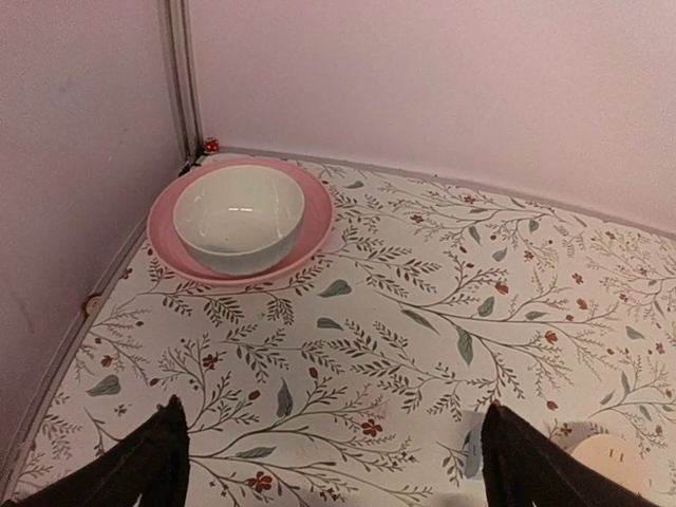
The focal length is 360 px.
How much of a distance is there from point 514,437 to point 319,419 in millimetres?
200

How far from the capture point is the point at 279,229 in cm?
33.5

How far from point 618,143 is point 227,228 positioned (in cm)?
53.1

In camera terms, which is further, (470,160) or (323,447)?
(470,160)

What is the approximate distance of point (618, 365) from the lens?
281 millimetres

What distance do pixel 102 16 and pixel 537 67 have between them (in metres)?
0.500

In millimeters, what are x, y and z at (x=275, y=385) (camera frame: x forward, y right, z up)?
(265, -46, -107)

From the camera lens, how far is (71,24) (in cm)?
23.3

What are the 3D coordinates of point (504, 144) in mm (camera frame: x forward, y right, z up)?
(443, 232, 143)

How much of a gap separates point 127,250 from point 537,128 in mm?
557

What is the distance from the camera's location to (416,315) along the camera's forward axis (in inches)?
12.62

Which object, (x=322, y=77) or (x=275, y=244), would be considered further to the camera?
(x=322, y=77)

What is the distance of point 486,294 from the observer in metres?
0.342

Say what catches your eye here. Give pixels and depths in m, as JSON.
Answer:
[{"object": "pink plate", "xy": [314, 226], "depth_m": 0.360}, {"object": "white bowl", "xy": [239, 219], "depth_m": 0.343}]

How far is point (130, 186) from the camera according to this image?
1.321 feet

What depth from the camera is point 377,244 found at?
0.380m

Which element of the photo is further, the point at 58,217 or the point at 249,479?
the point at 58,217

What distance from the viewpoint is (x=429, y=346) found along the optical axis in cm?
29.7
